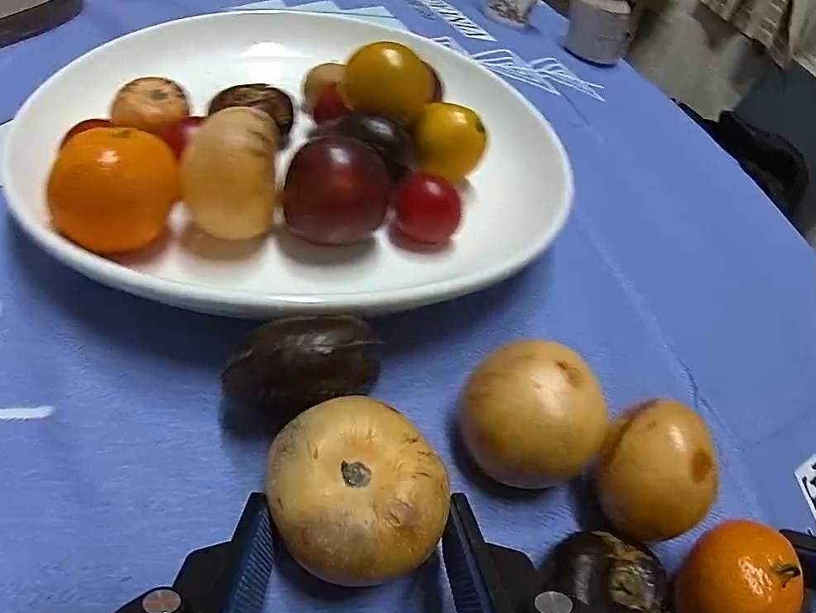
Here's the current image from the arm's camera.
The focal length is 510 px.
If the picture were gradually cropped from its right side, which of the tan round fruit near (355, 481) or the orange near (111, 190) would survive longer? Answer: The orange.
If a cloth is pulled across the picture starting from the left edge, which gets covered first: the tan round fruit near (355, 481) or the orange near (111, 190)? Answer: The orange.
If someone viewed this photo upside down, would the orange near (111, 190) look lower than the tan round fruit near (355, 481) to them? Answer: Yes.
